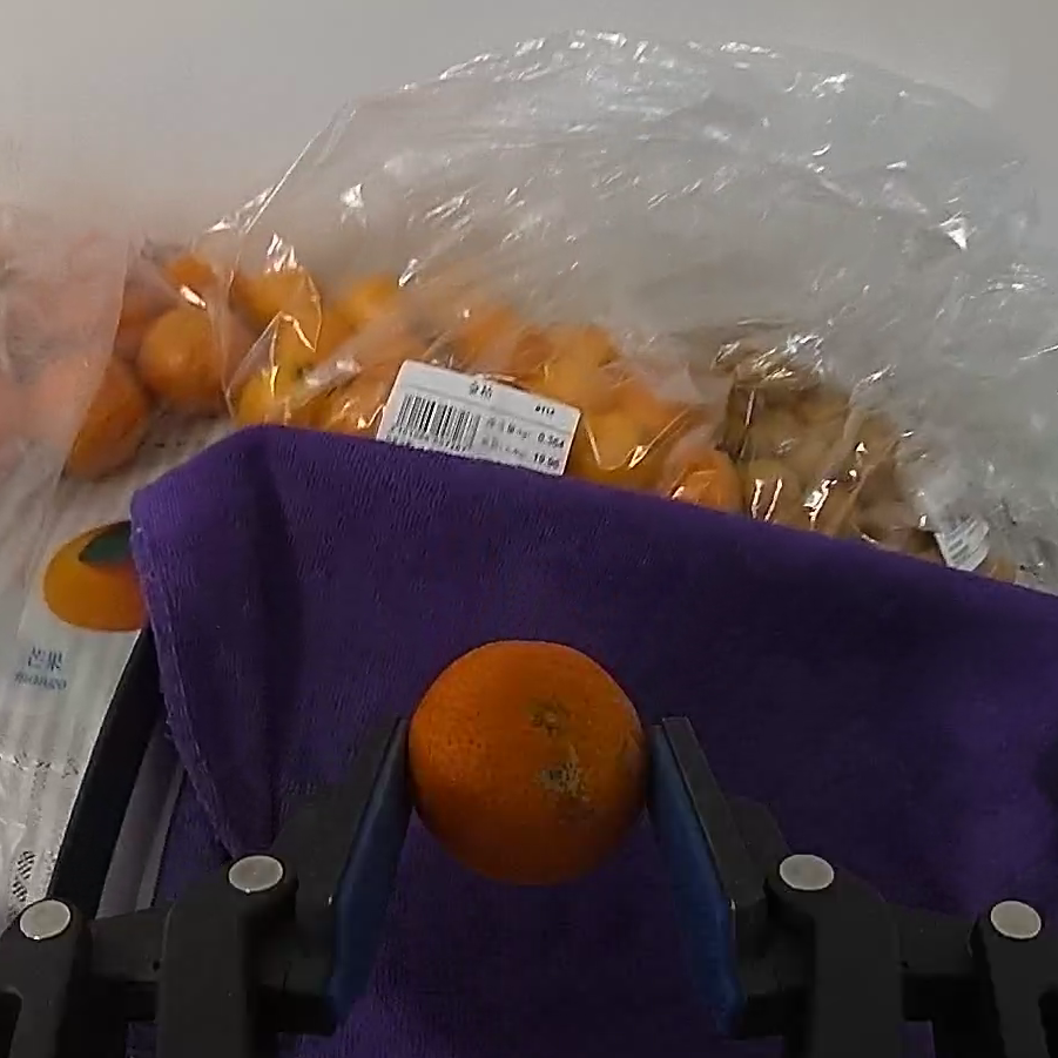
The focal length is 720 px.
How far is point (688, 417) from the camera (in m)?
0.23
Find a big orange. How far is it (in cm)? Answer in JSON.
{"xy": [524, 735], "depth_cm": 10.1}
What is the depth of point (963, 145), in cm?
23.1
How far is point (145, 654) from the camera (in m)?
0.13
